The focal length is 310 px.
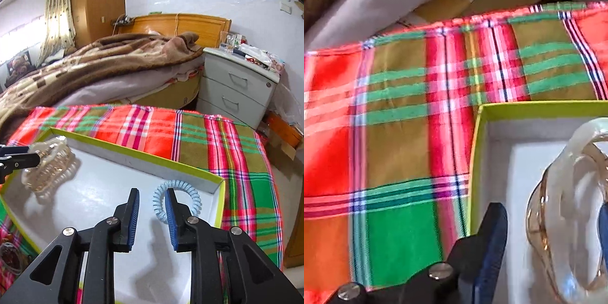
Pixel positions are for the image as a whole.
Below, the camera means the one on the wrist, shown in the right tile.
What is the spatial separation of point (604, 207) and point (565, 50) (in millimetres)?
132

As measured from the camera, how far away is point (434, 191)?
176mm

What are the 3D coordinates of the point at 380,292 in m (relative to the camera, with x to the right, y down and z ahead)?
(-0.025, 0.041, 0.086)

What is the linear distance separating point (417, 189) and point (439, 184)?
13mm

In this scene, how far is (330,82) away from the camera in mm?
221

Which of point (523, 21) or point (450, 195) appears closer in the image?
point (450, 195)

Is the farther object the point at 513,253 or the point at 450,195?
the point at 450,195

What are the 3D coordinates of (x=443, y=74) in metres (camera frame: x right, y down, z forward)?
(-0.010, -0.052, 0.210)

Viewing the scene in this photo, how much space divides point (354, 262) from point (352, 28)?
0.929 feet

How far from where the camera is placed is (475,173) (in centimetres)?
14.7

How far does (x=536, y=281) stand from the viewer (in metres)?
0.143

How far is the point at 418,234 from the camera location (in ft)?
0.546

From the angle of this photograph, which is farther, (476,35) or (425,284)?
(476,35)

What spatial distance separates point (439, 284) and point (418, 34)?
0.656 feet

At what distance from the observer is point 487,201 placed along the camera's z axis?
0.523ft

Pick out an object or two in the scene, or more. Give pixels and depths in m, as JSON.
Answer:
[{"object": "green-rimmed box", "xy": [475, 166], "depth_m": 0.148}, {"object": "clip", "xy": [587, 187], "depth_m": 0.161}]

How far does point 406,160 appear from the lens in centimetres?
18.7

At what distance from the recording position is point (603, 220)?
0.103 meters
